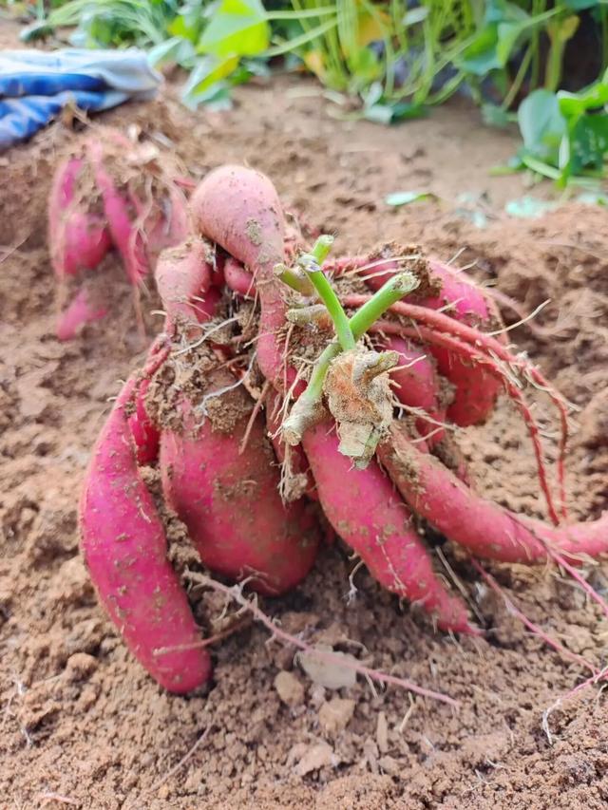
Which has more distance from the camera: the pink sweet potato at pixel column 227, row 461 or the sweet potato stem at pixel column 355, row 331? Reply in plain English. The pink sweet potato is more distant.
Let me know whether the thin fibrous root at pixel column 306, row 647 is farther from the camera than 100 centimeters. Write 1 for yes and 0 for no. 0
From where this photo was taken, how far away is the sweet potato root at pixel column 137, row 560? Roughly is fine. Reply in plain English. Close to 56 centimeters.
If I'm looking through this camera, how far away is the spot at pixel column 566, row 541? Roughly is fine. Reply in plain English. I'd estimate 58 centimeters.
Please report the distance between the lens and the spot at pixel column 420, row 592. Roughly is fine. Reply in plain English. Somewhere near 56 centimeters.
